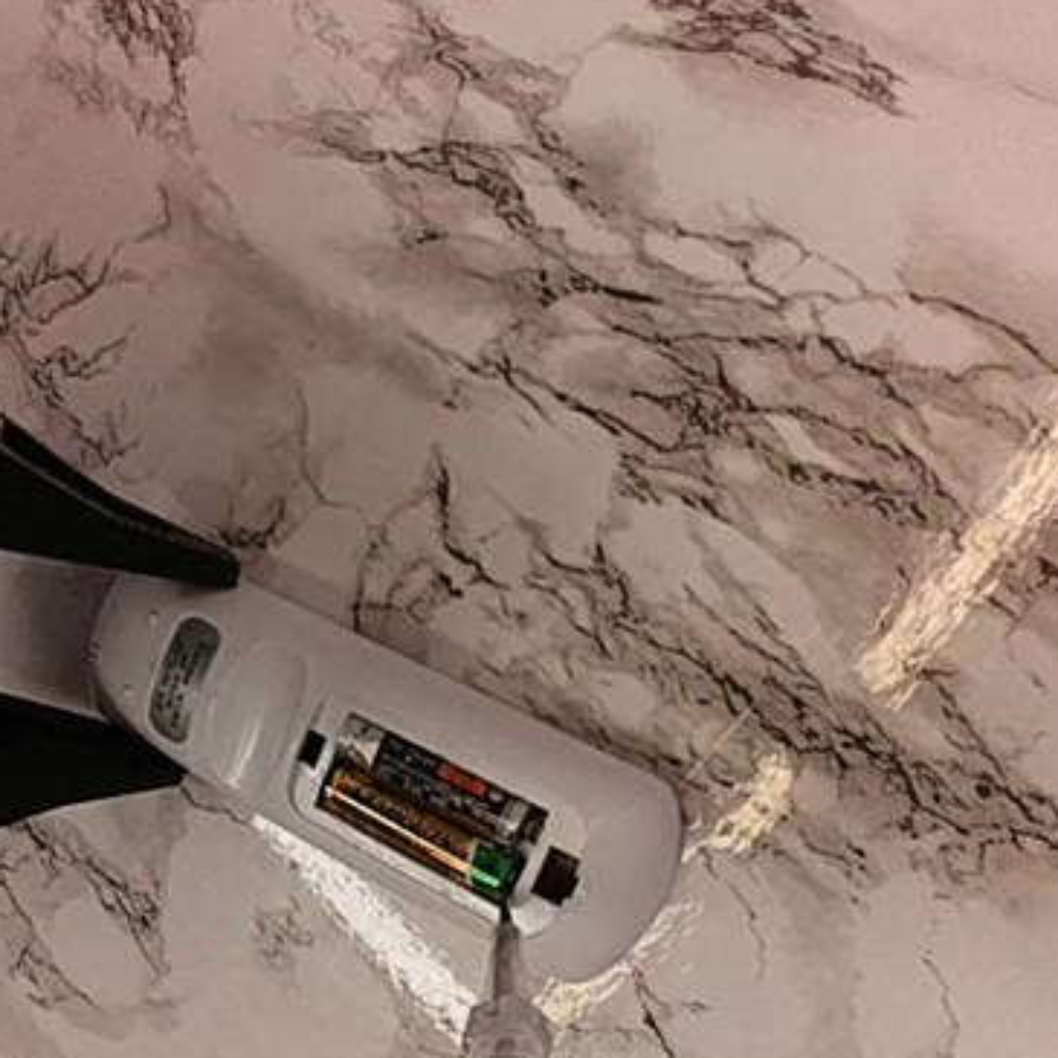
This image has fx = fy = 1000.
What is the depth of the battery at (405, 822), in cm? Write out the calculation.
True size ≈ 4.3 cm
Opposite edges: (329, 779), (515, 886)
Size in pixels = √((515 - 329)² + (886 - 779)²) = 215 px
Distance = focal length × true size / size in pixels = 1000 × 4.3 / 215 = 20.0 cm
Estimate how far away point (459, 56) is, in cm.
22.6
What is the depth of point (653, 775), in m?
0.193
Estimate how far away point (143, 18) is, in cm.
26.8
